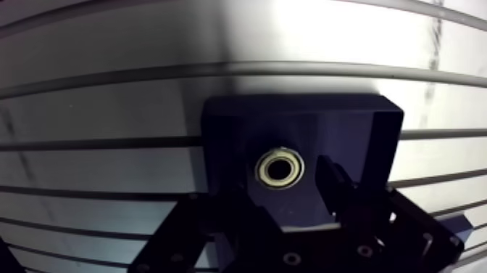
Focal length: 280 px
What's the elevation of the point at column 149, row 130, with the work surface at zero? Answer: It's 0.0 cm up.
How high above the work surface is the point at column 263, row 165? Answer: Its height is 2.1 cm.
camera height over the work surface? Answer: It's 16.9 cm up.
